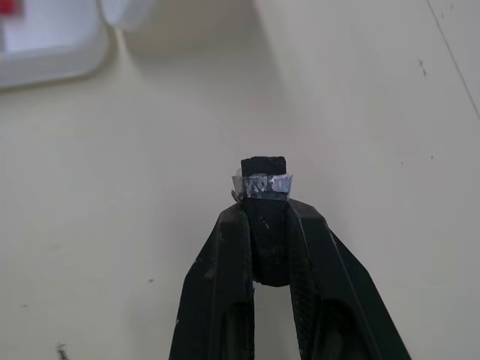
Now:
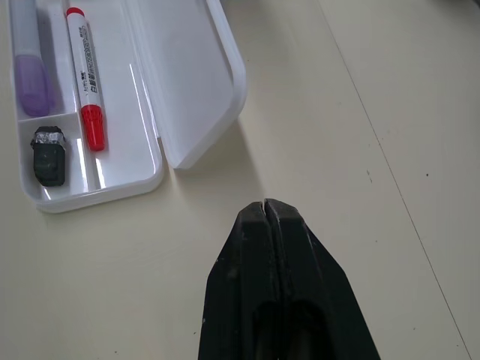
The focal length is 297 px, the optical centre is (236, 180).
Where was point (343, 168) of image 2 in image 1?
[386, 53]
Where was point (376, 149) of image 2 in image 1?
[434, 30]
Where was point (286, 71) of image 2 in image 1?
out of view
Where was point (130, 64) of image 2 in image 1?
out of view
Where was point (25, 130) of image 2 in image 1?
out of view
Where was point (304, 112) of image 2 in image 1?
out of view
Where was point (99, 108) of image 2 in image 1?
out of view
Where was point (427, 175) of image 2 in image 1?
out of view
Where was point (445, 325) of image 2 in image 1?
out of view
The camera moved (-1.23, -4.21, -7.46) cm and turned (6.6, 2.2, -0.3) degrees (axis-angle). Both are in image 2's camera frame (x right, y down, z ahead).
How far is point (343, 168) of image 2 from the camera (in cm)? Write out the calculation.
Same point in image 1: (386, 53)
Lens distortion: small
Corrected for the turn = (386, 53) rotated by (-6.6, -2.2, 0.3) degrees = (367, 94)
Disparity in y = 94 - 168 = -74 px
Pixels from centre = 94 - 180 = -86 px
Depth = (focal length × move down - pixels from centre × move ahead) / disparity = (297 × (-4.21) - (-86) × (-7.46)) / (-74) = (-1250.37 - 641.56) / (-74) = -1891.93 / (-74) = 25.6 cm
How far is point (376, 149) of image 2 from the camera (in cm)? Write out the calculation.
Same point in image 1: (434, 30)
Lens distortion: small
Corrected for the turn = (434, 30) rotated by (-6.6, -2.2, 0.3) degrees = (410, 75)
Disparity in y = 75 - 149 = -74 px
Pixels from centre = 75 - 180 = -105 px
Depth = (focal length × move down - pixels from centre × move ahead) / disparity = (297 × (-4.21) - (-105) × (-7.46)) / (-74) = (-1250.37 - 783.3) / (-74) = -2033.67 / (-74) = 27.5 cm
